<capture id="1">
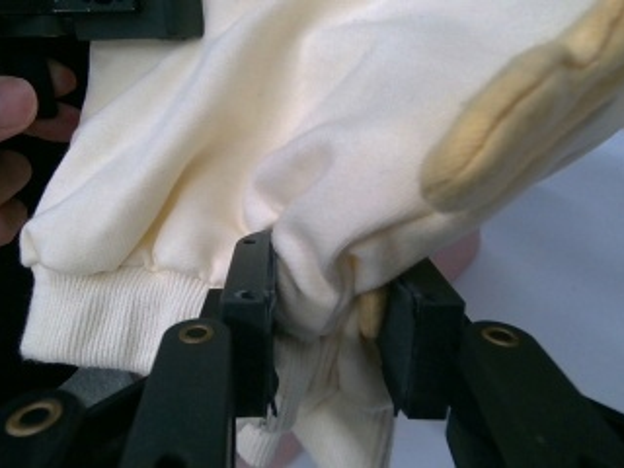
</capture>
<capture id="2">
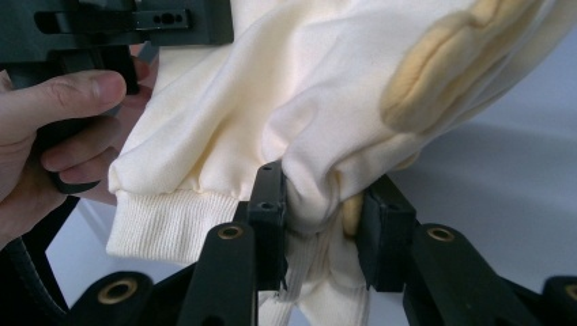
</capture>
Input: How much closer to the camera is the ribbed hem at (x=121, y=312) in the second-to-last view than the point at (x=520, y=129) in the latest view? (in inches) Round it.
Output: 2 inches.
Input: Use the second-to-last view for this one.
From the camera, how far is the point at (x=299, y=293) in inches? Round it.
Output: About 4 inches.
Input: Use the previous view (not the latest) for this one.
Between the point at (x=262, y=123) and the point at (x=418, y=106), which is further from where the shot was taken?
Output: The point at (x=262, y=123).
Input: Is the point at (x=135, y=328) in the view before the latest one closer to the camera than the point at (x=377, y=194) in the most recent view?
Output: No.
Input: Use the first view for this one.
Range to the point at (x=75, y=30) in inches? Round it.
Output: About 5 inches.
